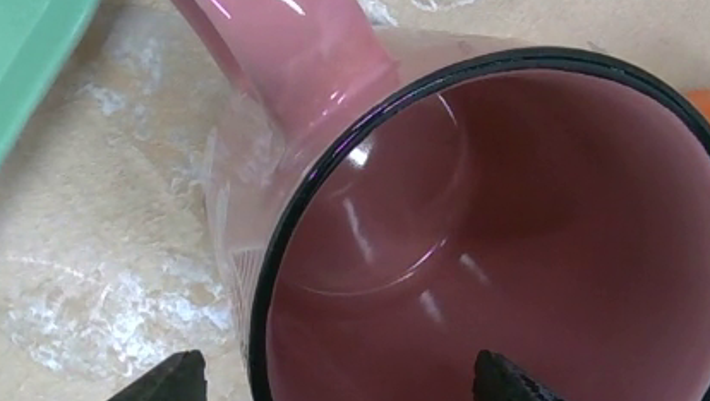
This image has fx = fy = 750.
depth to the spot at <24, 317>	213 mm
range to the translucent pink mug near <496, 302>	188 mm
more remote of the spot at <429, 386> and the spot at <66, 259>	the spot at <66, 259>
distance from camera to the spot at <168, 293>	222 mm
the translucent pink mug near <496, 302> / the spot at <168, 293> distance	98 mm
